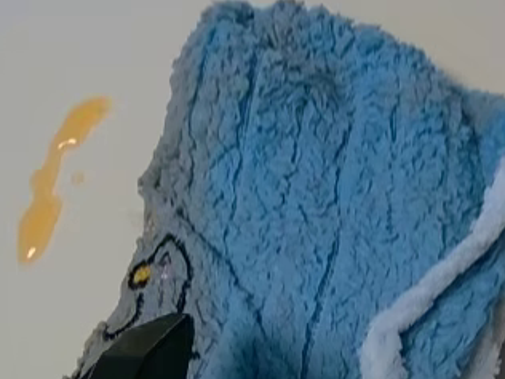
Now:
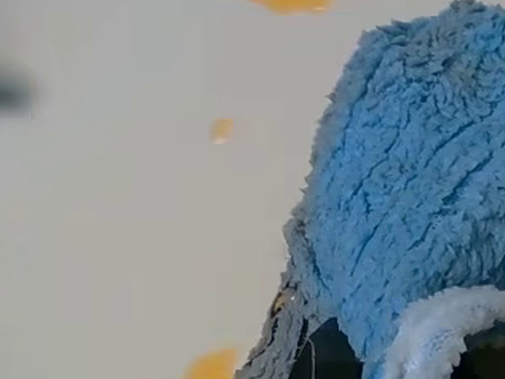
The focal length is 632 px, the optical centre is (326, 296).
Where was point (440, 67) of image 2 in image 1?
moved
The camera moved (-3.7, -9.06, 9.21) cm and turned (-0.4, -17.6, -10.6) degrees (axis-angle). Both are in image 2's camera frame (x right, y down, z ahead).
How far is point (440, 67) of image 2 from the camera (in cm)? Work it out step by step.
Match in image 1: it moved, so can't triangulate
Depth by eye: about 11.6 cm
